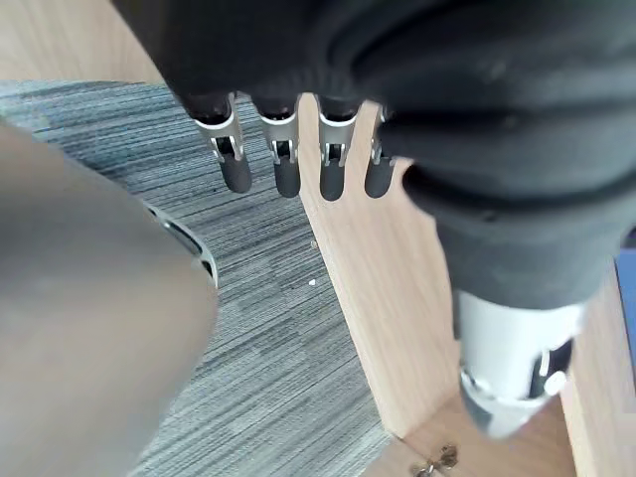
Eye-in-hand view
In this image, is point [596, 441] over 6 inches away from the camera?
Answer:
Yes.
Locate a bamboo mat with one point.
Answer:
Not in the image.
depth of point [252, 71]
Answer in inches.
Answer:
2.6
